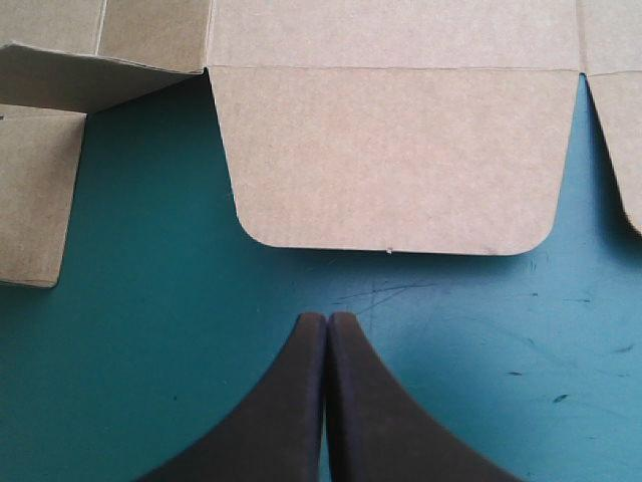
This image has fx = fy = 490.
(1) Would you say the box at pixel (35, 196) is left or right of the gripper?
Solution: left
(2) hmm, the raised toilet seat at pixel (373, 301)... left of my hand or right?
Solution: no raised toilet seat visible
